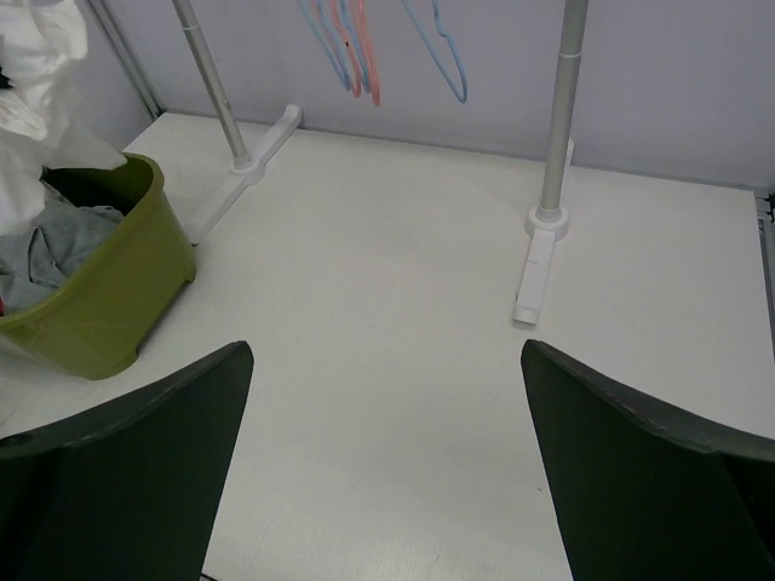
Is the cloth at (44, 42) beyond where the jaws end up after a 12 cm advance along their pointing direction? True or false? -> True.
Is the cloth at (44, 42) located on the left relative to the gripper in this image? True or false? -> True.
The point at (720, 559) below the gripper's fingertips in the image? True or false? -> True.
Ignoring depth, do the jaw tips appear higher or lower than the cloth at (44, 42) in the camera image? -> Lower.
